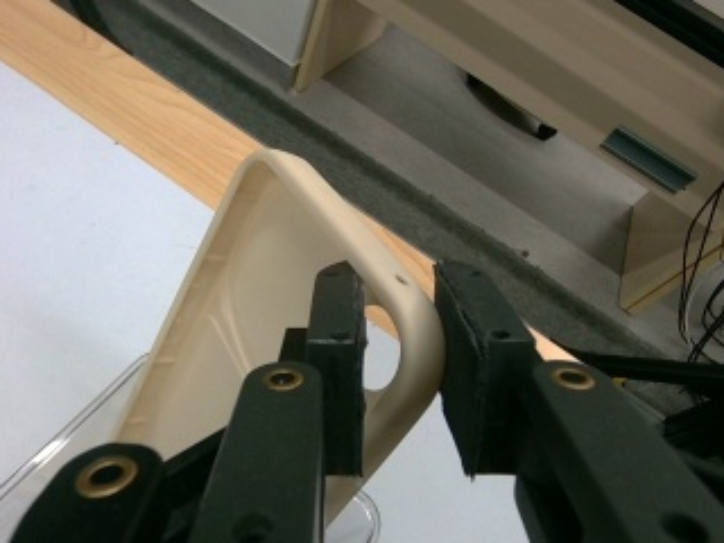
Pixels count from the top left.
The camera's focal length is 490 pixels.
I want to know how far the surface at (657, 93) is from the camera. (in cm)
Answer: roughly 105.8cm
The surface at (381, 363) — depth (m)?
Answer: roughly 0.288m
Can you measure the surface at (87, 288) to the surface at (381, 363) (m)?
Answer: roughly 0.165m
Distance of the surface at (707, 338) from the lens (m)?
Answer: roughly 1.313m
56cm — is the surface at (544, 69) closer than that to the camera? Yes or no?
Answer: no
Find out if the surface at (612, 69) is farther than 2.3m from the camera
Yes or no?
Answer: no
